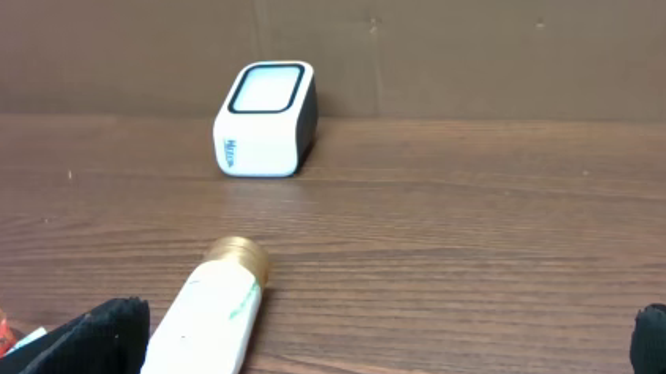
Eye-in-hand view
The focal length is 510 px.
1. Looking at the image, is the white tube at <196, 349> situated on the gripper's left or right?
Left.
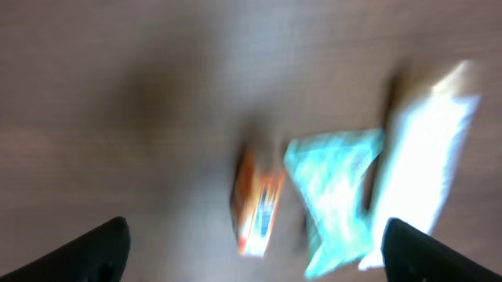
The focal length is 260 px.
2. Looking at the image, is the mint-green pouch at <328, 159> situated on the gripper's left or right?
Right.
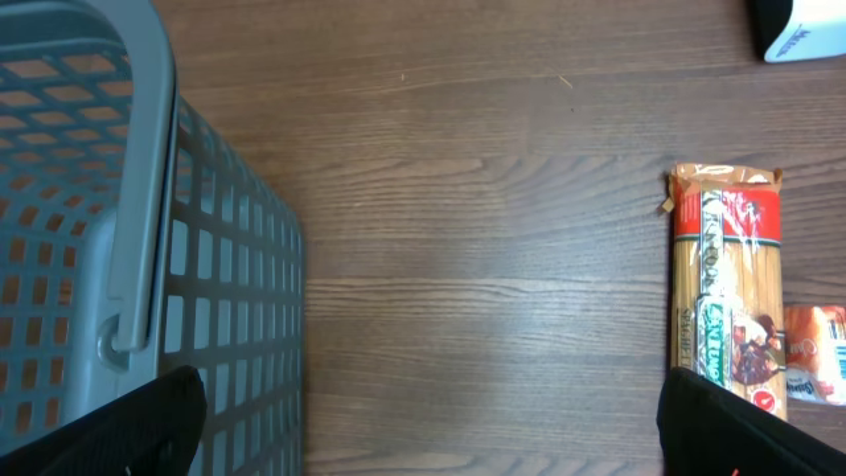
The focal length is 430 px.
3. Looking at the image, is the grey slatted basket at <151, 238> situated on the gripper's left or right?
Left.
